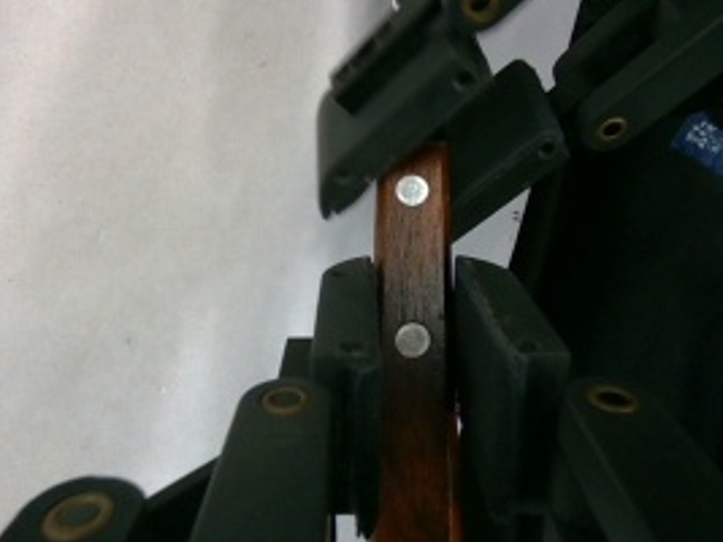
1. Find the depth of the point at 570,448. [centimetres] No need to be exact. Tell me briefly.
The z-distance from the camera to the point at 570,448 is 6 cm.
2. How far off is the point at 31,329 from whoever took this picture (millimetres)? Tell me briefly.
Seen from the camera, the point at 31,329 lies at a depth of 133 mm.
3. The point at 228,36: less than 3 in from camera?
no
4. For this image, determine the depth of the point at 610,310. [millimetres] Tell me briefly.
Seen from the camera, the point at 610,310 lies at a depth of 202 mm.
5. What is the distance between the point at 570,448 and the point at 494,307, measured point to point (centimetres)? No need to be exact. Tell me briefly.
Straight-line distance, the point at 570,448 to the point at 494,307: 2 cm.
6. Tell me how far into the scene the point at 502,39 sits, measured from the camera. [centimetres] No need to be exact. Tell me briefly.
The point at 502,39 appears at a camera distance of 17 cm.
